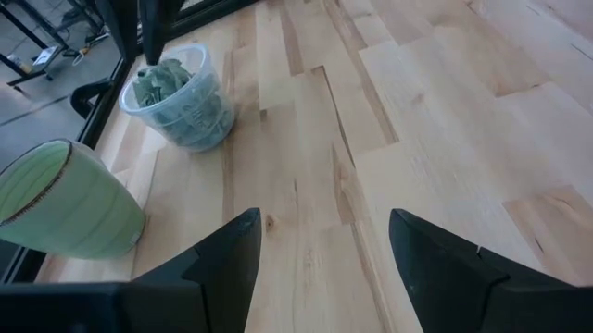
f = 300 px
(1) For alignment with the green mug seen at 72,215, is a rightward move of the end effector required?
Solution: no
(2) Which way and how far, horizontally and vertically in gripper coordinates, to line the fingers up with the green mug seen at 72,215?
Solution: 19.0 cm to the left, then 6.0 cm down
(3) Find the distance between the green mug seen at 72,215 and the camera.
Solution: ~23.6 cm
